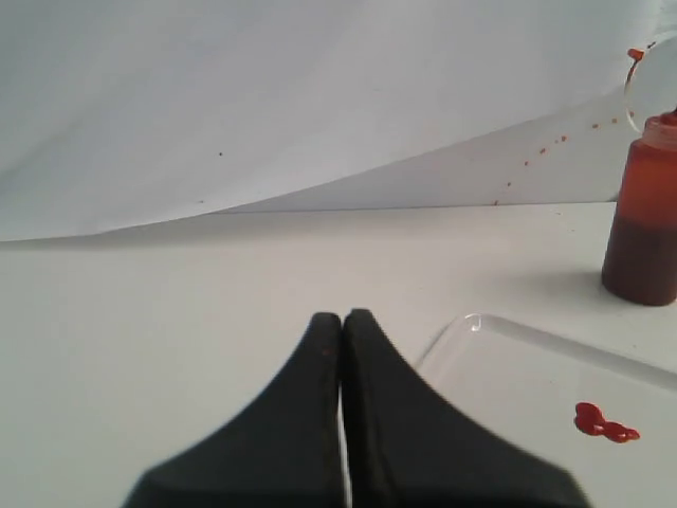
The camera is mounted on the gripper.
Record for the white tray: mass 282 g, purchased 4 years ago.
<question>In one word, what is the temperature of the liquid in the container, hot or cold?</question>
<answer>Unknown</answer>
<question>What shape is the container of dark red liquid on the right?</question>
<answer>Roughly cylindrical</answer>
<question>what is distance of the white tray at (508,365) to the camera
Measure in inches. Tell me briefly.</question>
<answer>Roughly 16.3 inches.</answer>
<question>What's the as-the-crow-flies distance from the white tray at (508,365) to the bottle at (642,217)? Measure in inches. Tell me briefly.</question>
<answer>My estimate is 7.4 inches.</answer>
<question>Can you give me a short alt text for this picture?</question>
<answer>A black gripper points over a pale table with a white tray spotted with red and a container of dark red liquid.</answer>
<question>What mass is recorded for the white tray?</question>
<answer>282 g</answer>
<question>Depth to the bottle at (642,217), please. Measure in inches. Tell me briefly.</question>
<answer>Somewhere near 18.4 inches.</answer>
